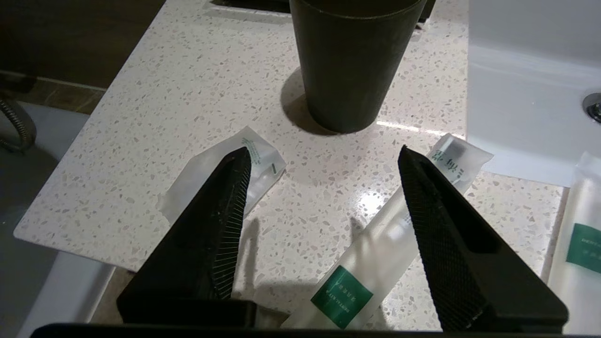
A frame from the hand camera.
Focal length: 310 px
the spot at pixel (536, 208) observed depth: 20.8 cm
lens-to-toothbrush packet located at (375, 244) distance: 19.2 cm
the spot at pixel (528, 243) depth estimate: 19.8 cm
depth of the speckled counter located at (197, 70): 28.0 cm
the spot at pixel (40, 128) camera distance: 55.7 cm
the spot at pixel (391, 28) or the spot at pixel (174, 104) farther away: The spot at pixel (174, 104)
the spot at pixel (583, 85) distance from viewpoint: 41.6 cm
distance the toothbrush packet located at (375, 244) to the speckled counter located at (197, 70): 21.7 cm
